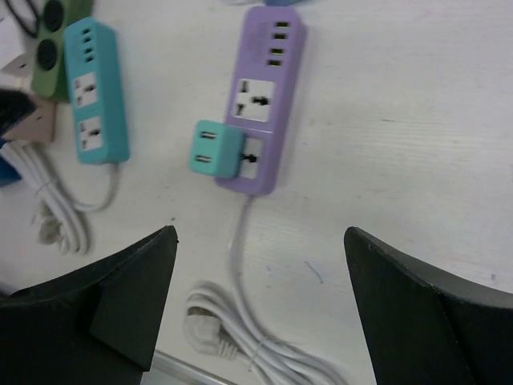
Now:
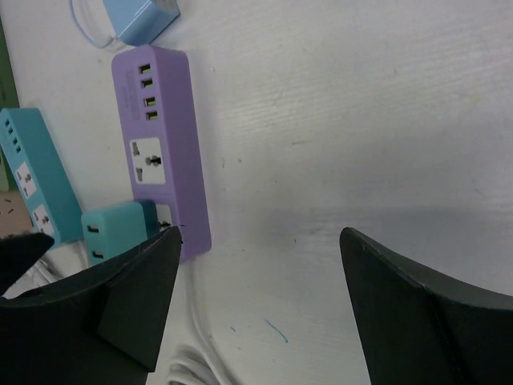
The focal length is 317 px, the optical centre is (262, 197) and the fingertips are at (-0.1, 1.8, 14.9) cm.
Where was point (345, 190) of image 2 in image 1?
[417, 164]
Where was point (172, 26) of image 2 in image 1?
[302, 4]
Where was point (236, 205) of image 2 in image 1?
[312, 159]
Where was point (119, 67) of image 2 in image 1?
[255, 17]
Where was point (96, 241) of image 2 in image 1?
[207, 147]
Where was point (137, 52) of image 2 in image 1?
[279, 10]
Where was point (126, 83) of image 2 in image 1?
[256, 30]
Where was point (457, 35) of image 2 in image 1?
out of view
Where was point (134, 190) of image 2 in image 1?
[227, 121]
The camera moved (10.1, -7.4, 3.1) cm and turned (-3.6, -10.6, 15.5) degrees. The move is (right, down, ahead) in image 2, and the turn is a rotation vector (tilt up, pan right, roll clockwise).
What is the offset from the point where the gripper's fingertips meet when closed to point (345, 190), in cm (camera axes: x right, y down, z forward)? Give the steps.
Same point in image 1: (417, 164)
Lens distortion: small
With the camera's turn undone = (417, 164) rotated by (3.6, 10.6, -15.5) degrees = (480, 85)
Parallax in x = 480 - 345 = 135 px
Pixels from centre = 480 - 262 = 218 px
Depth = (focal length * move right - pixels from centre * move ahead) / parallax = (317 * 10.1 - 218 * 3.1) / 135 = (3201.7 - 675.8) / 135 = 2525.9 / 135 = 18.7 cm
Right of the camera = (x - centre x) * depth / focal length = (345 - 262) * 18.7 / 317 = 4.9 cm
Down from the camera = (y - centre y) * depth / focal length = (190 - 197) * 18.7 / 317 = -0.4 cm
Offset = (right, down, depth) - fingertips = (4.9, -0.4, 18.7) - (-0.1, 1.8, 14.9) = (5.0, -2.2, 3.8) cm
Between the fingers? no
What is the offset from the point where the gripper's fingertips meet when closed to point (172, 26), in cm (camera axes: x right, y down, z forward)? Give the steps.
Same point in image 1: (302, 4)
Lens distortion: small
With the camera's turn undone = (302, 4) rotated by (3.6, 10.6, -15.5) degrees = (305, -42)
Parallax in x = 305 - 172 = 133 px
Pixels from centre = 305 - 262 = 43 px
Depth = (focal length * move right - pixels from centre * move ahead) / parallax = (317 * 10.1 - 43 * 3.1) / 133 = (3201.7 - 133.3) / 133 = 3068.4 / 133 = 23.1 cm
Right of the camera ≈ -6.7 cm
Down from the camera ≈ -12.6 cm
Offset = (right, down, depth) - fingertips = (-6.7, -12.6, 23.1) - (-0.1, 1.8, 14.9) = (-6.6, -14.4, 8.2) cm
Between the fingers? no
